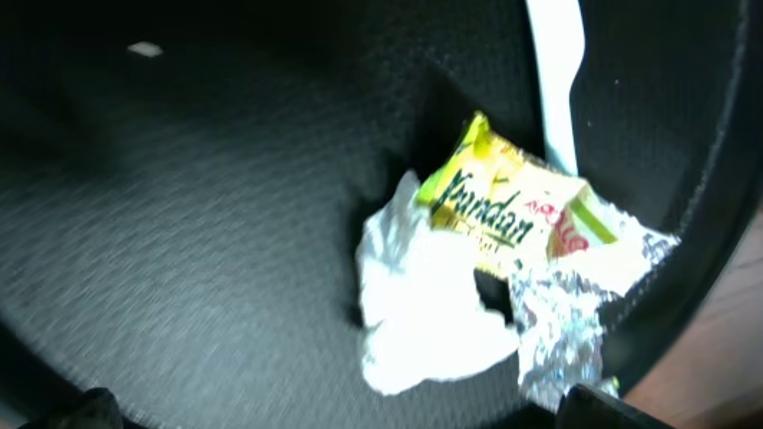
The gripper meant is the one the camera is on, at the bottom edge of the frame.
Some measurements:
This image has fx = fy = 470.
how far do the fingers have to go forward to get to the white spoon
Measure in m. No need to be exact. 0.12
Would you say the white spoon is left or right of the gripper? right
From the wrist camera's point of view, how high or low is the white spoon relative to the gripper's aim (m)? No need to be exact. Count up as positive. 0.07
